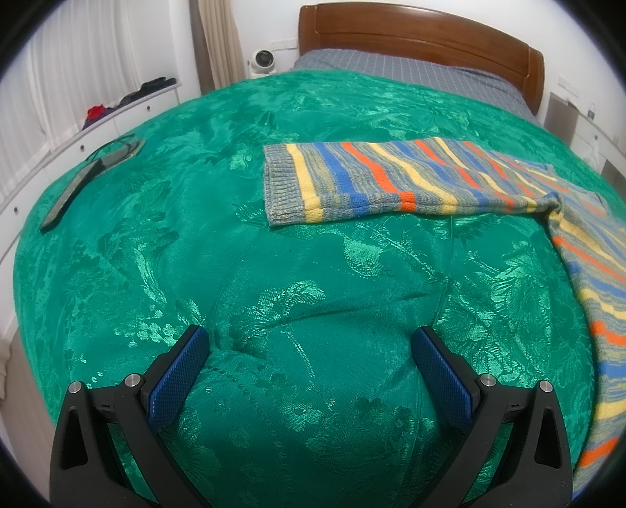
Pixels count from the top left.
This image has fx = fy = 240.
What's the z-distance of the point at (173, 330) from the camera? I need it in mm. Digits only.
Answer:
96
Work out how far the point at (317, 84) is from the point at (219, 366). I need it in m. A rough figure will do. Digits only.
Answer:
0.65
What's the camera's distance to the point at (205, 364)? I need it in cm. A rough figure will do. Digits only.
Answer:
9
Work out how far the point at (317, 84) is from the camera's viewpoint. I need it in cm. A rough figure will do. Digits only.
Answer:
51
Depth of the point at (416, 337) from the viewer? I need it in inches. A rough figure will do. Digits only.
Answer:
4
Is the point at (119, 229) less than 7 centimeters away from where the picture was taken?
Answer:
nope
